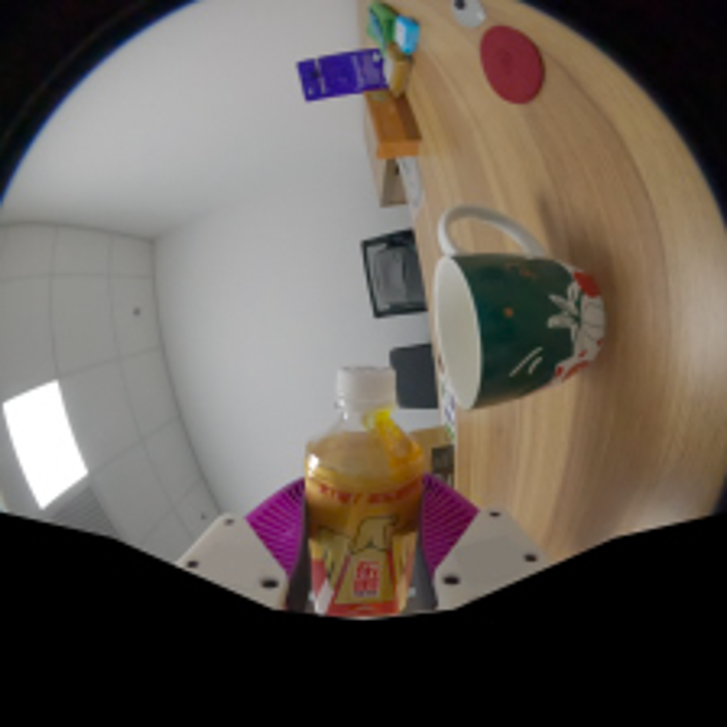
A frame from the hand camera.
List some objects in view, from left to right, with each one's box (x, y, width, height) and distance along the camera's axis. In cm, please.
black office chair: [360, 230, 68, 88], 124.3 cm
black office chair: [389, 344, 49, 65], 162.6 cm
green mug: [435, 204, 172, 205], 10.8 cm

